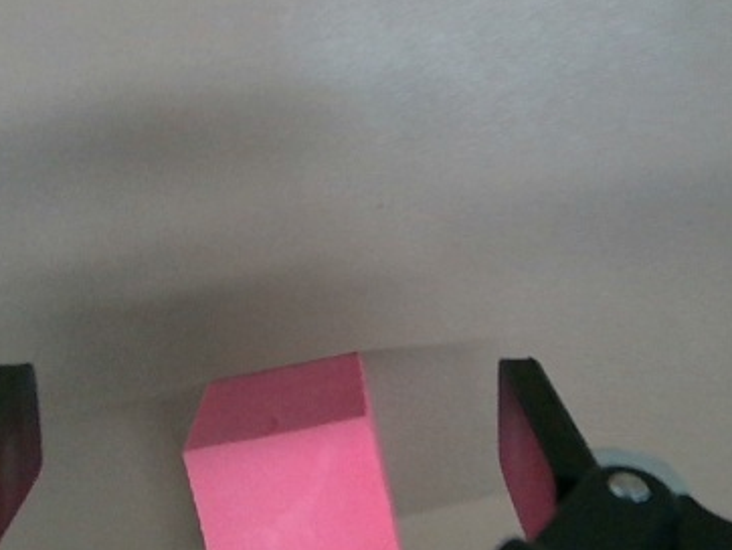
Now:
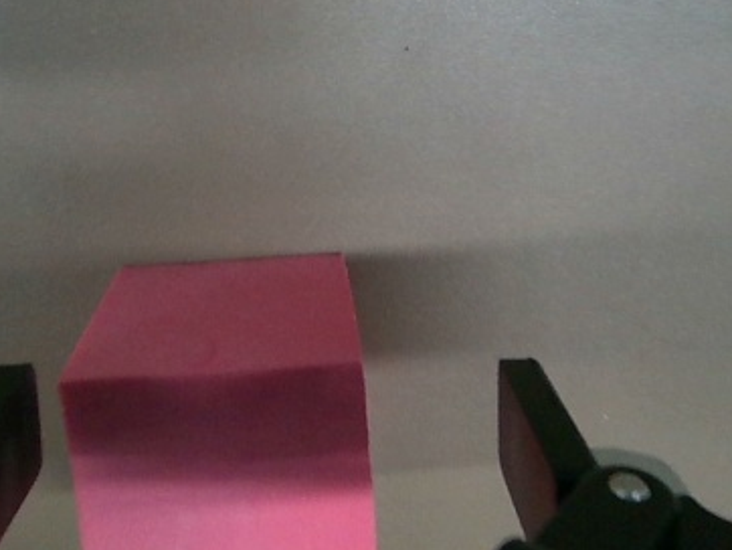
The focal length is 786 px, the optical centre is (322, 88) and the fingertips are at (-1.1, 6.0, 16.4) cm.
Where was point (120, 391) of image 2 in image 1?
[220, 456]
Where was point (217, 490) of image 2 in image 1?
[289, 515]
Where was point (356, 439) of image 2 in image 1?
[376, 471]
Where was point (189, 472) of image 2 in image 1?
[270, 505]
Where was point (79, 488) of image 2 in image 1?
[202, 524]
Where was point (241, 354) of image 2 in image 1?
[293, 422]
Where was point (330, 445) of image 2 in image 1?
[359, 477]
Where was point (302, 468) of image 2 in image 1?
[343, 494]
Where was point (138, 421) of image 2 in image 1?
[233, 474]
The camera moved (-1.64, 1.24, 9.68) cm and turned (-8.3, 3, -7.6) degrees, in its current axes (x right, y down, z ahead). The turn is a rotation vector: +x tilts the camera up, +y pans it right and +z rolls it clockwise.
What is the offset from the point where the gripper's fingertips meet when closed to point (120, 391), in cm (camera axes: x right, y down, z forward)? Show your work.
In image 1: (220, 456)
Lens distortion: small
Corrected for the turn = (220, 456) rotated by (8.3, -3, 7.6) degrees = (146, 310)
Parallax in y = 310 − 391 = -81 px
Pixels from centre = 310 − 88 = 222 px
Depth = (focal length × move down − pixels from centre × move ahead) ÷ parallax = (786 × 1.24 − 222 × 9.68) ÷ (-81) = (974.64 − 2148.96) ÷ (-81) = -1174.32 ÷ (-81) = 14.5 cm
Right of the camera = (x − centre x) × depth ÷ focal length = (120 − 322) × 14.5 ÷ 786 = -3.7 cm
Down from the camera = (y − centre y) × depth ÷ focal length = (391 − 88) × 14.5 ÷ 786 = 5.6 cm
Offset = (right, down, depth) − fingertips = (-3.7, 5.6, 14.5) − (-1.1, 6.0, 16.4) = (-2.6, -0.4, -1.9) cm
Between the fingers? maybe
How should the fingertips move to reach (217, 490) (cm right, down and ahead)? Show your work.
In image 1: (289, 515)
Lens distortion: small
Corrected for the turn = (289, 515) rotated by (8.3, -3, 7.6) degrees = (205, 369)
Parallax in y = 369 − 490 = -121 px
Pixels from centre = 369 − 88 = 281 px
Depth = (focal length × move down − pixels from centre × move ahead) ÷ parallax = (786 × 1.24 − 281 × 9.68) ÷ (-121) = (974.64 − 2720.08) ÷ (-121) = -1745.44 ÷ (-121) = 14.4 cm
Right of the camera = (x − centre x) × depth ÷ focal length = (217 − 322) × 14.4 ÷ 786 = -1.9 cm
Down from the camera = (y − centre y) × depth ÷ focal length = (490 − 88) × 14.4 ÷ 786 = 7.4 cm
Offset = (right, down, depth) − fingertips = (-1.9, 7.4, 14.4) − (-1.1, 6.0, 16.4) = (-0.8, 1.4, -2.0) cm
Between the fingers? maybe
